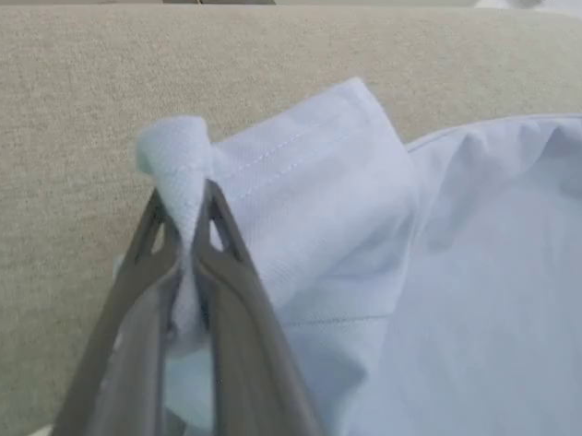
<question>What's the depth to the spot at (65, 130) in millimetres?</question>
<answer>about 180 mm</answer>
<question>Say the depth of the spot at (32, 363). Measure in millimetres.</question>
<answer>about 137 mm</answer>
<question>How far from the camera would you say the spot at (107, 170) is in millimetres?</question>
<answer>about 180 mm</answer>
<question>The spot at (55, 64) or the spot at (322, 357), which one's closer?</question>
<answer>the spot at (322, 357)</answer>
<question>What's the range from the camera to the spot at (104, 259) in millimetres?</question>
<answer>about 163 mm</answer>
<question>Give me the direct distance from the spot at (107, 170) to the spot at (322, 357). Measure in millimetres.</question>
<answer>about 109 mm</answer>
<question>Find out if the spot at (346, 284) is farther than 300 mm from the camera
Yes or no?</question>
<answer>no</answer>
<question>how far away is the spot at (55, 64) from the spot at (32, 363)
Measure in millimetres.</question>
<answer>about 141 mm</answer>
